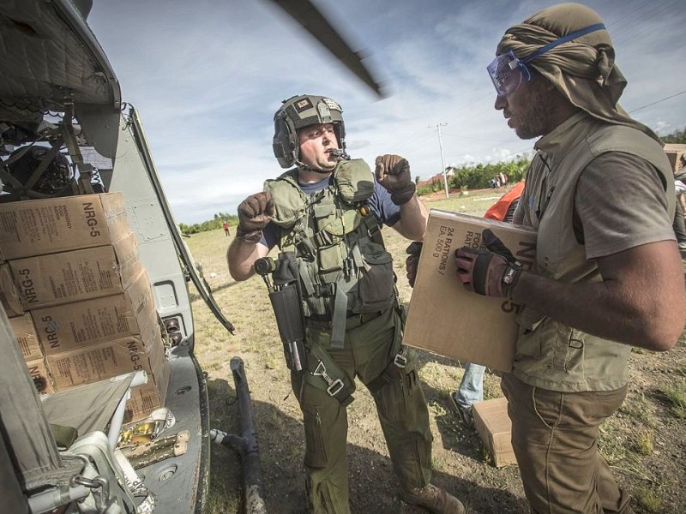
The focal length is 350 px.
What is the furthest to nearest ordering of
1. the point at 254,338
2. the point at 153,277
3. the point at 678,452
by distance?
the point at 254,338 → the point at 153,277 → the point at 678,452

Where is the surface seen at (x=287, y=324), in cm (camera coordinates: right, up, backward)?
(-33, -40, -206)

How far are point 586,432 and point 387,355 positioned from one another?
110 cm

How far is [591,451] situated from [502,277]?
0.88 meters

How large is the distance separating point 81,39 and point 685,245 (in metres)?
3.24

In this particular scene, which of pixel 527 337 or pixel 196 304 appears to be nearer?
pixel 527 337

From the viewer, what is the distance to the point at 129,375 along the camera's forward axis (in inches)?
73.6

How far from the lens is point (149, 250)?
343cm

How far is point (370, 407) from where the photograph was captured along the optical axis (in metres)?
3.61

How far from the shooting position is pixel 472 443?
2.97 m

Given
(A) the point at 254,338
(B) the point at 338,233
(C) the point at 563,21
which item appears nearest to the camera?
(C) the point at 563,21

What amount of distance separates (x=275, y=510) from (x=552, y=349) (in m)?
2.35

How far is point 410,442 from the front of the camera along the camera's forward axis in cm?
227

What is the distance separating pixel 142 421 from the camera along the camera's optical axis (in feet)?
8.04

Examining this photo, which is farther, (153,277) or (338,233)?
(153,277)

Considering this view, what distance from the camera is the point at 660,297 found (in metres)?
1.05

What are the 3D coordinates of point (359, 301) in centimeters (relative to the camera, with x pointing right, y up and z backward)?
(10, -27, -211)

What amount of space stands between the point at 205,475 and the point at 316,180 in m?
1.86

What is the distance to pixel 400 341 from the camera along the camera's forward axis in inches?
89.9

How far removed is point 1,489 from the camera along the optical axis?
0.76 meters

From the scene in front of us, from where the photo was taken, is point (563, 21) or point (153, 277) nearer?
point (563, 21)

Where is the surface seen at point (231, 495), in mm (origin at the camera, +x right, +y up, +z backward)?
(-869, -1869, -2729)

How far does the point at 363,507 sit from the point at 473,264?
2.13 meters
